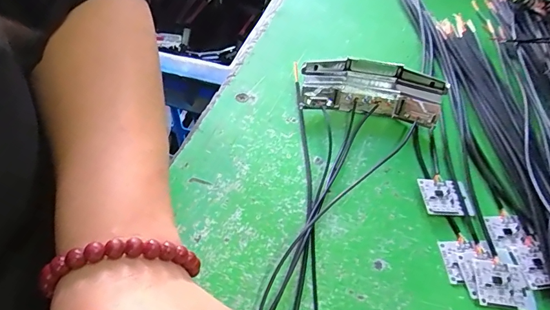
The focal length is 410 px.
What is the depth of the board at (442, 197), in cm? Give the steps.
Endpoints: (417, 179), (474, 214)
Actual size ~ 4.2 cm
Size in pixels = sqrt((474 - 417)**2 + (214 - 179)**2) = 67 px
Depth = focal length * actual size / size in pixels = 410 * 4.2 / 67 = 25.7 cm
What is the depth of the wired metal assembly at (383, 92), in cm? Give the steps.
Endpoints: (300, 70), (446, 93)
Actual size ~ 10.7 cm
Size in pixels = sqrt((446 - 300)**2 + (93 - 70)**2) = 148 px
Depth = focal length * actual size / size in pixels = 410 * 10.7 / 148 = 29.6 cm
